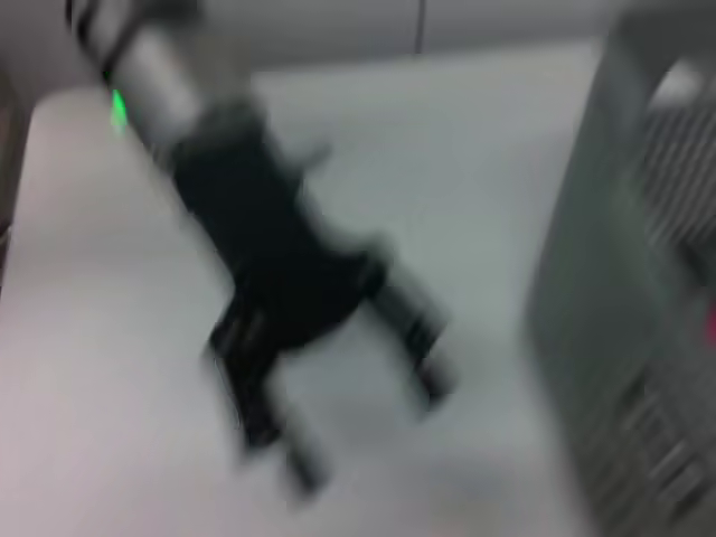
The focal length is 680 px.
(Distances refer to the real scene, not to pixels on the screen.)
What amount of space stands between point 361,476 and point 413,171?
0.250 m

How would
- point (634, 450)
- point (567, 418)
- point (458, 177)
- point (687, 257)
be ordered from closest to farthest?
1. point (634, 450)
2. point (567, 418)
3. point (687, 257)
4. point (458, 177)

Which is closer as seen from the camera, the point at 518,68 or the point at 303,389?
the point at 303,389

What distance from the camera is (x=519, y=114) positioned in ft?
1.899

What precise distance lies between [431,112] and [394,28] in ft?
0.483

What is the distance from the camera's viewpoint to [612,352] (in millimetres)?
320

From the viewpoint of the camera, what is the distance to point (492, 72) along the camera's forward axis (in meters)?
0.616

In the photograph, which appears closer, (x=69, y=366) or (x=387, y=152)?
(x=69, y=366)

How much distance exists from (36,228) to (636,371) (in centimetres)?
40.0

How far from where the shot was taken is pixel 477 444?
0.386 metres

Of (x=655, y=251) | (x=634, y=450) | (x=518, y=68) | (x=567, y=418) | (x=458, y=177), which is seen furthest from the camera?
(x=518, y=68)

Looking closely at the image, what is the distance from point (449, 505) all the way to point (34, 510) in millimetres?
217

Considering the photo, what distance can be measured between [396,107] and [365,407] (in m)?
0.287

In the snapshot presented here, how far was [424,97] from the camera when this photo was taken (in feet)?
1.937

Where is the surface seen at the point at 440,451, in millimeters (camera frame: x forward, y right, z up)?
(383, 43, -101)

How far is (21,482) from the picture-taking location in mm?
364

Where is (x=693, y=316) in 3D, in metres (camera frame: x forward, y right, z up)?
(0.248, 0.119, -0.016)

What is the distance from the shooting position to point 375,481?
0.370 meters

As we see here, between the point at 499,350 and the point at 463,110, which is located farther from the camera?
the point at 463,110

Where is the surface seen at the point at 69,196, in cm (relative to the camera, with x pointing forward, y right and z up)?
(50.2, -21.6, 5.6)

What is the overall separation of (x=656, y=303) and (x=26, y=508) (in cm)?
32.4

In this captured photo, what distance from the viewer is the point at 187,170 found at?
27.2 centimetres

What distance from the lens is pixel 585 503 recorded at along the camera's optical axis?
14.43 inches
